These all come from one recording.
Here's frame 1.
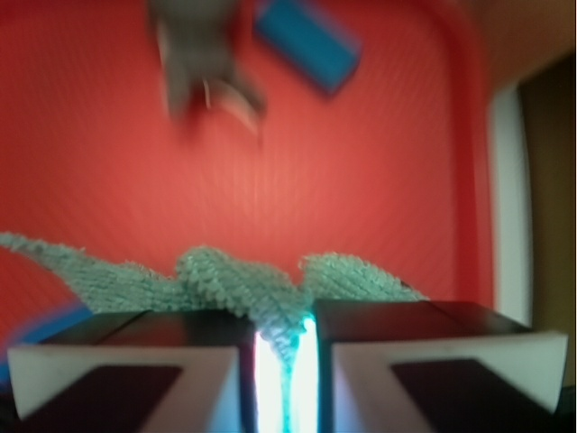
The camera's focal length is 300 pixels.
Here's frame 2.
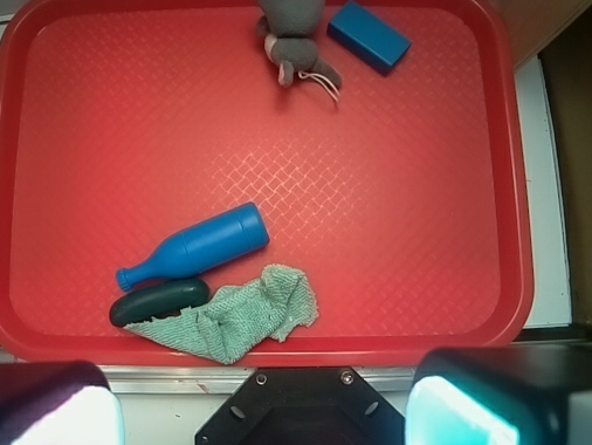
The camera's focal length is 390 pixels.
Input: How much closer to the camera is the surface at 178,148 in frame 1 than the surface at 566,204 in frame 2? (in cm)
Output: 15.2 centimeters
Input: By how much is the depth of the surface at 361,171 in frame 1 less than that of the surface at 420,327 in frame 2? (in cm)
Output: 11.3 centimeters
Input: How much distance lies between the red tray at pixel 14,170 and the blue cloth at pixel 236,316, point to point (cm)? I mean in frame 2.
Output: 21.6 centimeters
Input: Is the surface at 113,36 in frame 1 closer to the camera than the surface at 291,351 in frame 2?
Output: Yes
